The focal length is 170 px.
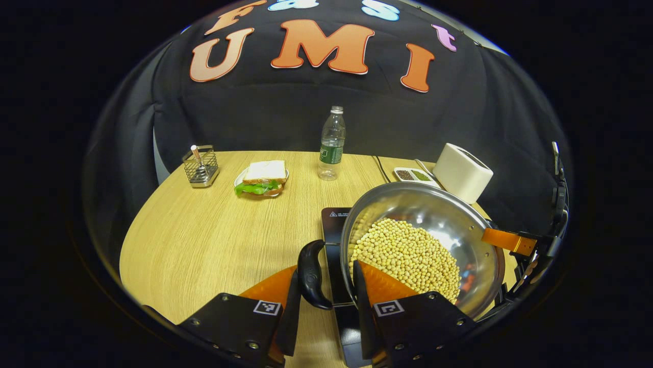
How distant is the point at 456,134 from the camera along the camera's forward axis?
620mm

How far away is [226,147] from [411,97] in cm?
85.9

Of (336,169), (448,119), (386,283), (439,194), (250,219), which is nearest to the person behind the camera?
(386,283)

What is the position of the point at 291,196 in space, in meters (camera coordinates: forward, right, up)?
(0.396, -0.090, -0.029)

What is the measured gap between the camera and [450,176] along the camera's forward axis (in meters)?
0.466

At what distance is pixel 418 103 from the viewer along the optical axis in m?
0.530

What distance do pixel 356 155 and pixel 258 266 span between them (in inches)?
22.61

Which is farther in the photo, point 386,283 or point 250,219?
point 250,219

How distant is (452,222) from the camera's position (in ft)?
0.771

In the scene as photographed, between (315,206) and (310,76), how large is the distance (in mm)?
535

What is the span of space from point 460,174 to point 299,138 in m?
0.648

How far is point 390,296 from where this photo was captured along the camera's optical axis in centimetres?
7.7

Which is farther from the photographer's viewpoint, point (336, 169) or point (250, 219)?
point (336, 169)

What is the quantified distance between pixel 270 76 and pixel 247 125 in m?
0.258

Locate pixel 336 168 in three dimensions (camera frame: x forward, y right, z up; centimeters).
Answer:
(45.8, 2.6, 5.5)

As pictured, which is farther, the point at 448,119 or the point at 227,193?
the point at 448,119

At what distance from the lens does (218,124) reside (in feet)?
1.841

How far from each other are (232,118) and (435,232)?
80.6 centimetres

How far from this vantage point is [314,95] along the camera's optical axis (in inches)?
21.38

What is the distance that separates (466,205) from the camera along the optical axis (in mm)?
221

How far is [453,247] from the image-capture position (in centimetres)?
21.4

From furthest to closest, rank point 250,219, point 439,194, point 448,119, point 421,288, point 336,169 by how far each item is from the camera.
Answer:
1. point 448,119
2. point 336,169
3. point 250,219
4. point 439,194
5. point 421,288

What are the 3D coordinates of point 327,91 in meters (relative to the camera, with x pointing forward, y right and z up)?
(0.533, 0.000, 0.416)
